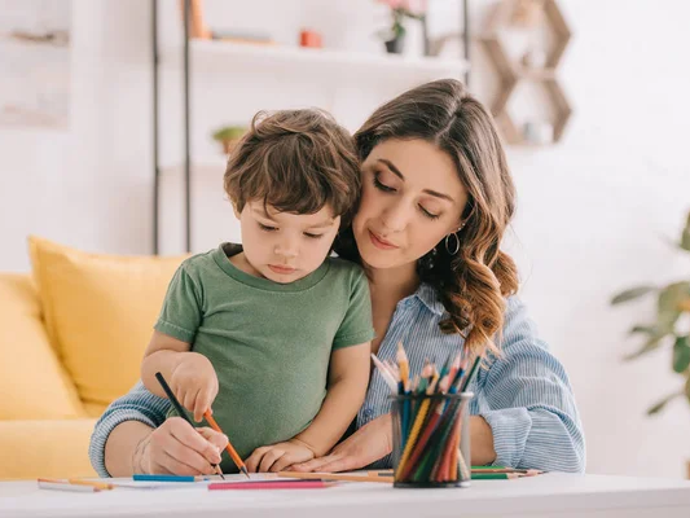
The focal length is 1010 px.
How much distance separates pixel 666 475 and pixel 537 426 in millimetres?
3161

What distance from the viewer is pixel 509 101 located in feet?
13.3

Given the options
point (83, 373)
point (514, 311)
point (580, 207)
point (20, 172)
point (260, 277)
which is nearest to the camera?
point (260, 277)

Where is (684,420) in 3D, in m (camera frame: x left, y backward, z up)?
(-1.44, -4.29, -0.69)

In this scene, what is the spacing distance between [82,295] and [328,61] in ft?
4.46

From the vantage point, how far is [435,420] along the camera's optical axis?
92cm

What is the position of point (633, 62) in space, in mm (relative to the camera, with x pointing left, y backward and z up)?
(-1225, -4281, 832)

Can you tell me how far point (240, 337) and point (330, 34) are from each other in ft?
8.78

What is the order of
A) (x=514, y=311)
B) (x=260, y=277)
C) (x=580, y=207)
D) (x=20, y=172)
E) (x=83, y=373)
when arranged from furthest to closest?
(x=580, y=207)
(x=20, y=172)
(x=83, y=373)
(x=514, y=311)
(x=260, y=277)

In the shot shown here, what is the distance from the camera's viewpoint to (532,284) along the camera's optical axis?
4.05 metres

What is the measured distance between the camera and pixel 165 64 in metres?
3.56

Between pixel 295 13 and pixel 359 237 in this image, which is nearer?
pixel 359 237

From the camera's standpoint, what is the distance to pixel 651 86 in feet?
14.2

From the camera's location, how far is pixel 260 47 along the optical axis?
3449 mm

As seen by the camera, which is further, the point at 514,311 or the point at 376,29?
the point at 376,29

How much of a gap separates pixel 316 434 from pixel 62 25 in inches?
100

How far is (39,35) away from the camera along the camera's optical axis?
341 cm

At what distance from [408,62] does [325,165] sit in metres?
2.46

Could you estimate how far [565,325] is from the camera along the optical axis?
13.5ft

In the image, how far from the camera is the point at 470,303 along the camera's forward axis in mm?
1494

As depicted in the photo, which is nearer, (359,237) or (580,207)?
(359,237)

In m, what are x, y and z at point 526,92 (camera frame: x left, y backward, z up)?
(-0.74, -4.10, 0.68)

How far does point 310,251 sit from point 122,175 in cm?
233
